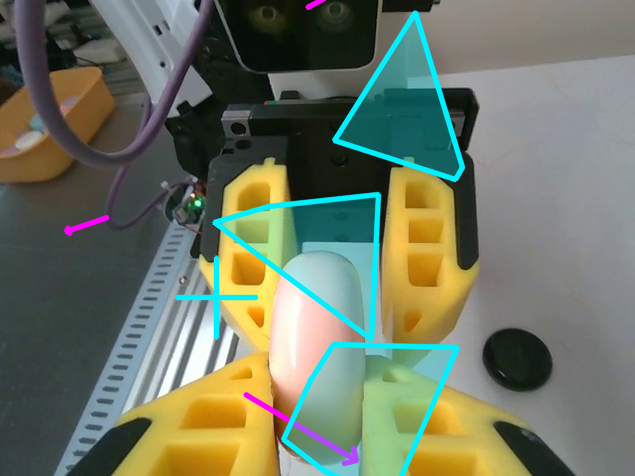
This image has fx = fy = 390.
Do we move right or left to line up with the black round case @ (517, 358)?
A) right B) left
A) right
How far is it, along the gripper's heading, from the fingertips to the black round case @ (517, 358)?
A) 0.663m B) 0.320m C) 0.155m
C) 0.155m
